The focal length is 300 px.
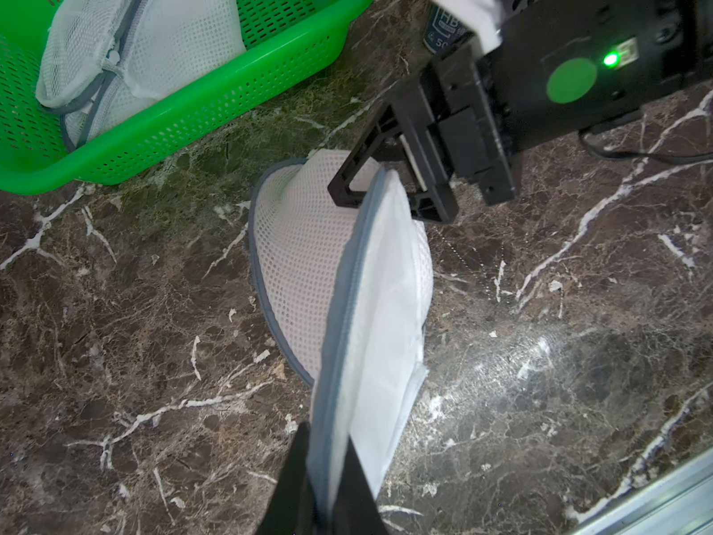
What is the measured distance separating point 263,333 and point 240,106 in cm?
21.0

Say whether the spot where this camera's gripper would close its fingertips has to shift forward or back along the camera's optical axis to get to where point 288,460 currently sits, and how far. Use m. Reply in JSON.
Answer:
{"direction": "back", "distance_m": 0.026}

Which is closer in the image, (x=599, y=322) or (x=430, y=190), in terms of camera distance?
(x=430, y=190)

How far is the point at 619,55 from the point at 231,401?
0.345m

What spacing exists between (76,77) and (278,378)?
311mm

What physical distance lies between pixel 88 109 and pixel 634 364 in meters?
0.547

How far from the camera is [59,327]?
28.7 cm

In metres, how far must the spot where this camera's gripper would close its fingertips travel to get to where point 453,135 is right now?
0.132

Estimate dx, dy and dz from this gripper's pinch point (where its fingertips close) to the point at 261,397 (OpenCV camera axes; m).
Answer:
(-0.085, 0.072, 0.198)

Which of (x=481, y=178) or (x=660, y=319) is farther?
(x=660, y=319)

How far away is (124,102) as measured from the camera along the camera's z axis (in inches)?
9.63

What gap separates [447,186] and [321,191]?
89 mm

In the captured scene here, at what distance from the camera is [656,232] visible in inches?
12.55

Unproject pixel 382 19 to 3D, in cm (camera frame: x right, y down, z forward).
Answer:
(2.5, -24.4, 32.0)

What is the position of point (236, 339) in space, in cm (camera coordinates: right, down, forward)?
(-12.4, 6.9, 29.4)

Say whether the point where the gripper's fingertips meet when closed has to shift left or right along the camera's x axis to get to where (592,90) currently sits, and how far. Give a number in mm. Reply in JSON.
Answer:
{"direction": "right", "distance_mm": 105}

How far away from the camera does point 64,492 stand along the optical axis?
27.8 cm

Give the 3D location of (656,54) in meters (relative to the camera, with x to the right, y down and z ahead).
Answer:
(0.108, -0.072, 0.122)

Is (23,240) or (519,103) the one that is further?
(23,240)

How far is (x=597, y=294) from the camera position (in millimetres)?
313

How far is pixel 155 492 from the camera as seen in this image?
0.282m

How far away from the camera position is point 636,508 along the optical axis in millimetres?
303

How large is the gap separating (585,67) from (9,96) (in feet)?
1.427

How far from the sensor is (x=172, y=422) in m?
0.287

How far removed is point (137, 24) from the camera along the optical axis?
24.4 centimetres
